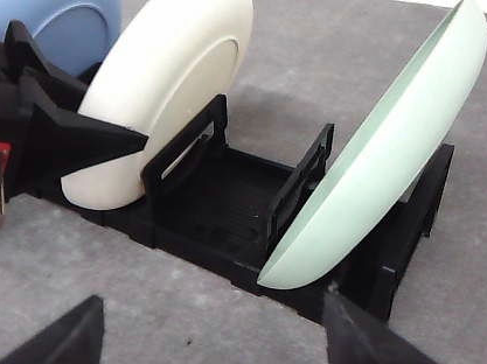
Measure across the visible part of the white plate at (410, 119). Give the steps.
Physical span ≈ 16.4 cm
Edge pixels: (286, 289), (485, 21)
Apparent span = √((485 − 286)² + (289 − 21)²) = 334 px
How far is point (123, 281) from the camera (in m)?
0.387
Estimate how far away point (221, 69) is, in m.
0.385
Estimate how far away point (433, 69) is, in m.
0.223
